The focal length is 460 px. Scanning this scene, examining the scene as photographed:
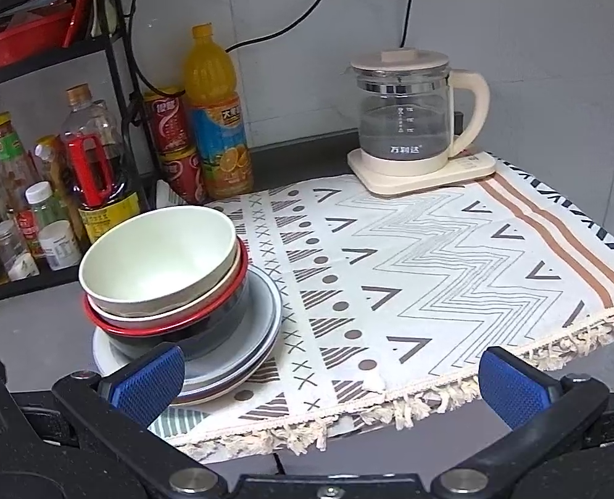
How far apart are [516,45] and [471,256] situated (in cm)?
53.8

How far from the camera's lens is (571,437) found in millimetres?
66

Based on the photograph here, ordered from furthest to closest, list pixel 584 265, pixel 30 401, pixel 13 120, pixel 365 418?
pixel 13 120, pixel 584 265, pixel 365 418, pixel 30 401

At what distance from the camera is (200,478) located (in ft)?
0.19

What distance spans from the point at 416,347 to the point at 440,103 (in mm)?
370

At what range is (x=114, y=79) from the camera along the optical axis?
1.644 ft

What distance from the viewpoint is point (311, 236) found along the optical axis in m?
0.60

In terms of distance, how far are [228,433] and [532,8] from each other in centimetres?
90.2

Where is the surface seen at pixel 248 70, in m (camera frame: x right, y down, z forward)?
(-0.097, -0.289, 0.701)

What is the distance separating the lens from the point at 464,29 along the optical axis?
0.74 m

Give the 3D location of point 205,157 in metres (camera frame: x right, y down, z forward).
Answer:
(-0.157, -0.140, 0.683)

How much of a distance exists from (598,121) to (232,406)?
1063 mm

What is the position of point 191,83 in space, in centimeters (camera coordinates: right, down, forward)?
(-16.9, -23.8, 61.9)

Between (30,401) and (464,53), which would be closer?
(30,401)

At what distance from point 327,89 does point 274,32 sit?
0.14 meters

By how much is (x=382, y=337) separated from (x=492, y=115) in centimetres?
63.2

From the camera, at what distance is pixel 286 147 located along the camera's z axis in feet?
2.52

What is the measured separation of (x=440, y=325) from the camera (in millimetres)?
444

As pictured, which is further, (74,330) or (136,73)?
(136,73)

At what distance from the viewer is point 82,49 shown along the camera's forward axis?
18.39 inches

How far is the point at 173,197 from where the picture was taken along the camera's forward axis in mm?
661

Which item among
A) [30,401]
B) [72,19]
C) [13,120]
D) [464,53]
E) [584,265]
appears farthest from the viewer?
[464,53]

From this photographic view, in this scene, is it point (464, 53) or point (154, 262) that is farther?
point (464, 53)
